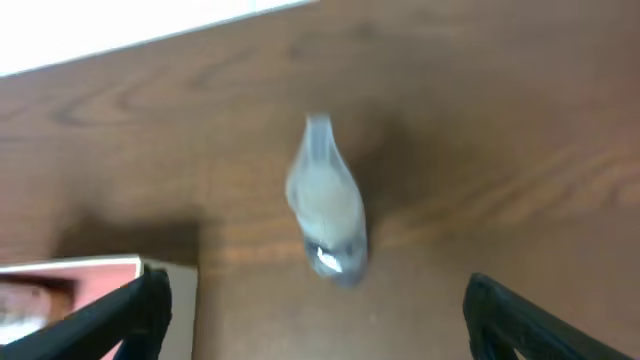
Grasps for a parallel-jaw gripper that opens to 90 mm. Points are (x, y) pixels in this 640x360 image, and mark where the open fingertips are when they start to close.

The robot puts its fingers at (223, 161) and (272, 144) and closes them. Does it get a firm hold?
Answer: No

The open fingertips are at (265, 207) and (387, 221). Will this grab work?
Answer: Yes

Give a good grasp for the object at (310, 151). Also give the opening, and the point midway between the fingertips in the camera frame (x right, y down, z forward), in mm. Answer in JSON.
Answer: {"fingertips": [[275, 207], [378, 196]], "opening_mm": 61, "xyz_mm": [5, 14, 191]}

